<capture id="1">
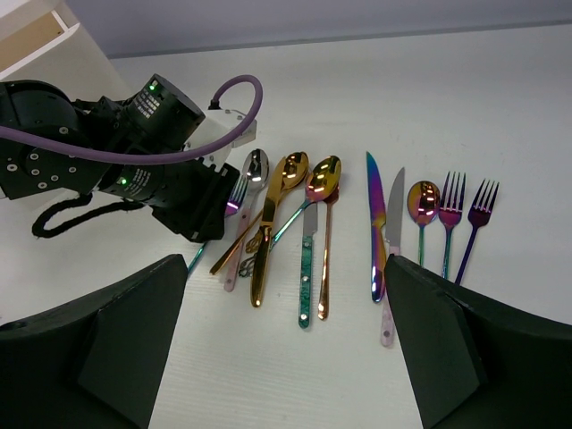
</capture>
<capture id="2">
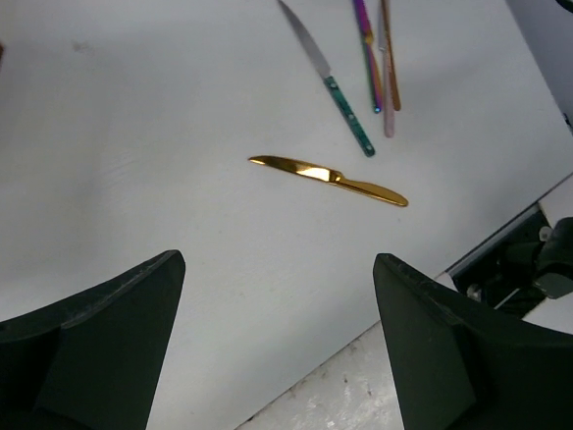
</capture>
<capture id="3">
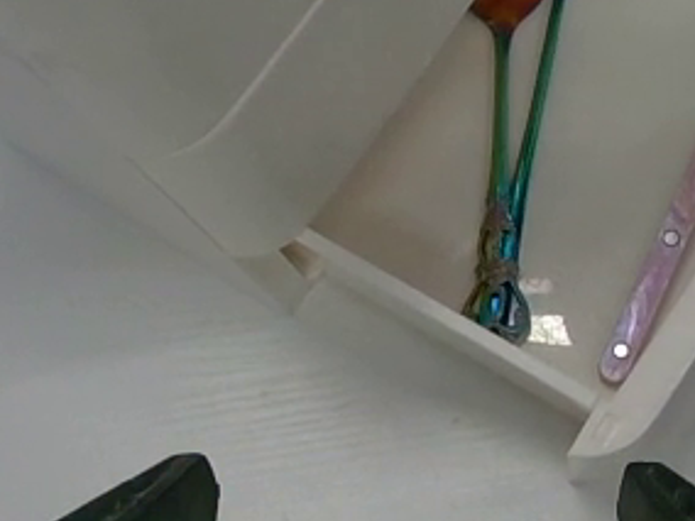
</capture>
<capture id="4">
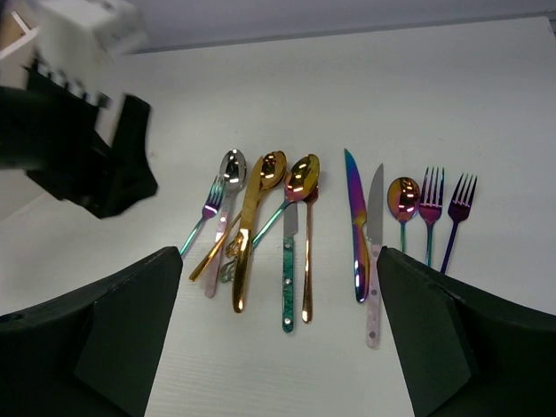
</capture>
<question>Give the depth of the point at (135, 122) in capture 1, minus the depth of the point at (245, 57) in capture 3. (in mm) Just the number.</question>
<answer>38</answer>
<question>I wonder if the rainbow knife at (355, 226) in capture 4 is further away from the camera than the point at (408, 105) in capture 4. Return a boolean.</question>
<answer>false</answer>
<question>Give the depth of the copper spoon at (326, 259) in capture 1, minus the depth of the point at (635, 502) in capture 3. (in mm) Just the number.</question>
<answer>302</answer>
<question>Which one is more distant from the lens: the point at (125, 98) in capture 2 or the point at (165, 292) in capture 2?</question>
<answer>point at (125, 98) in capture 2</answer>
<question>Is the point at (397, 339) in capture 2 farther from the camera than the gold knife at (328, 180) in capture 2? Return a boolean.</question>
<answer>false</answer>
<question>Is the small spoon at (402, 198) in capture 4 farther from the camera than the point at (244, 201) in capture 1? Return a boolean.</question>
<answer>false</answer>
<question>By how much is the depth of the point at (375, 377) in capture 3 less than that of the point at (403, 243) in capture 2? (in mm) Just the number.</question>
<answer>129</answer>
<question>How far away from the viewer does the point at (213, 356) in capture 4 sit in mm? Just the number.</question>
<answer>398</answer>
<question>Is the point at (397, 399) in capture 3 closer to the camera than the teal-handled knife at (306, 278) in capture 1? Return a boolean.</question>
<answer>true</answer>
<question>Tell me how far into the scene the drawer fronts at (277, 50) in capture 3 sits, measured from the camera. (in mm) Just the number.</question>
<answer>250</answer>
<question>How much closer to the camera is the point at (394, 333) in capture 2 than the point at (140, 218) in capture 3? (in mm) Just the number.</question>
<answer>267</answer>
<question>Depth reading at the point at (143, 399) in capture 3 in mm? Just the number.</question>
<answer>390</answer>
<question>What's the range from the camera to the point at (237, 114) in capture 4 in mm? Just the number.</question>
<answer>570</answer>
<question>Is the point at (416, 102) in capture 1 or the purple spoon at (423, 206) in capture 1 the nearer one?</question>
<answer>purple spoon at (423, 206) in capture 1</answer>
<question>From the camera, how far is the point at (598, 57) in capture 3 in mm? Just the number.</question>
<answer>392</answer>
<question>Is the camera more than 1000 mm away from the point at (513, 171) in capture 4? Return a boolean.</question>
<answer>false</answer>
